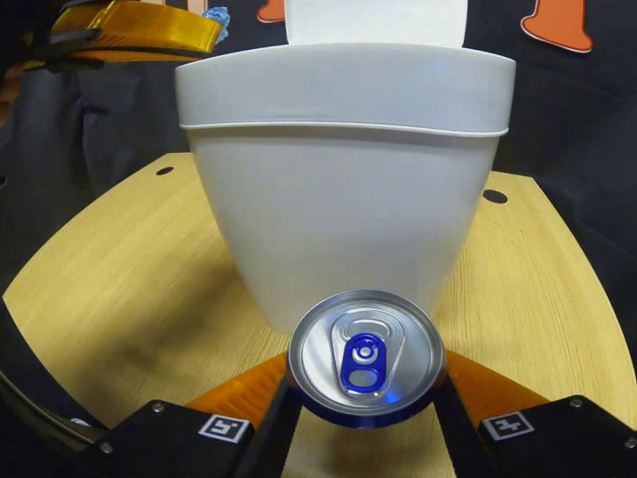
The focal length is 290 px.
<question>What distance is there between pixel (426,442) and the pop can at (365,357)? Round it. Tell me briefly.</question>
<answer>Measured in 3D, the distance from pixel (426,442) to the pop can at (365,357) is 18 cm.</answer>
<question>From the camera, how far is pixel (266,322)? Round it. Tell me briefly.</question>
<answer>From the viewpoint of this photo, pixel (266,322) is 30 cm away.</answer>
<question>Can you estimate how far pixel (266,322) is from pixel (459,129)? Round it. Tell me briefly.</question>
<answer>Pixel (266,322) lies at a distance from pixel (459,129) of about 28 cm.</answer>
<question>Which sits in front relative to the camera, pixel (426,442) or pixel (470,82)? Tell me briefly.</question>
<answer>Depth-wise, of pixel (426,442) and pixel (470,82), the nearer is pixel (470,82).</answer>
